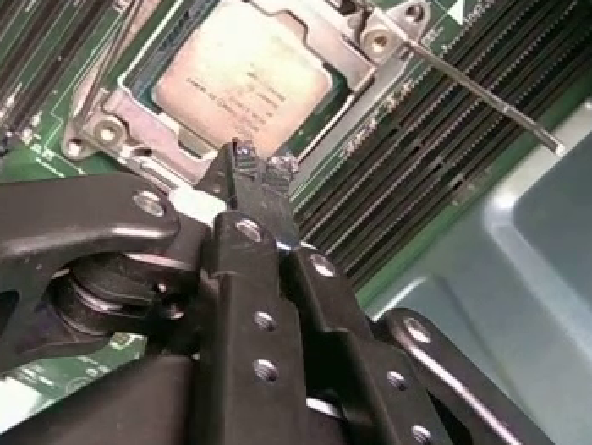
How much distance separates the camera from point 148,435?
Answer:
75 mm
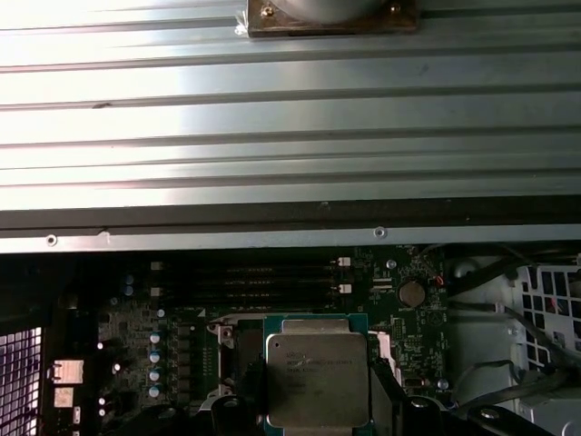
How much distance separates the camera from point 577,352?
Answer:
233 mm
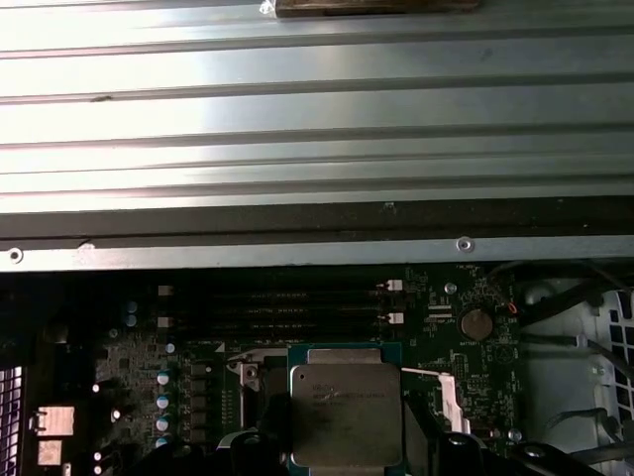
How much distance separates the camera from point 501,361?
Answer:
255 mm
